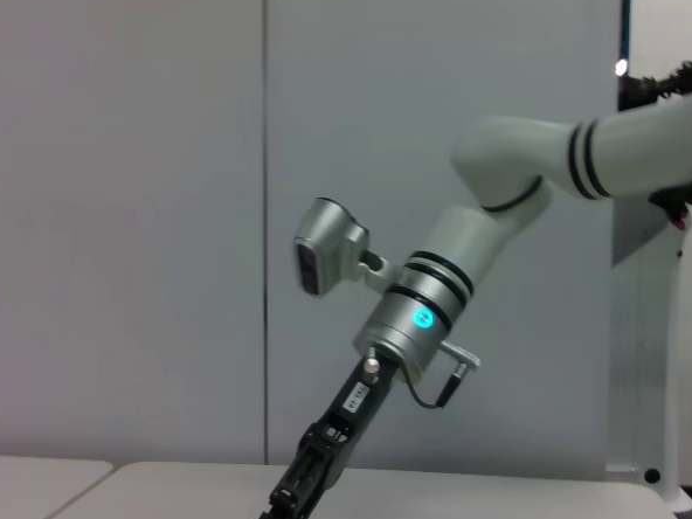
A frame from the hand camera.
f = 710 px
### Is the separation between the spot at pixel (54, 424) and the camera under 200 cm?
Yes

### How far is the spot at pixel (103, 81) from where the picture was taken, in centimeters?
81 cm

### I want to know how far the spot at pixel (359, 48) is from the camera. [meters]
0.79 m

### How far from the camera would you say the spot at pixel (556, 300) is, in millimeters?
783 mm

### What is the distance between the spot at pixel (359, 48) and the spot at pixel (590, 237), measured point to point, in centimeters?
33 cm

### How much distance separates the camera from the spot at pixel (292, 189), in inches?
32 in

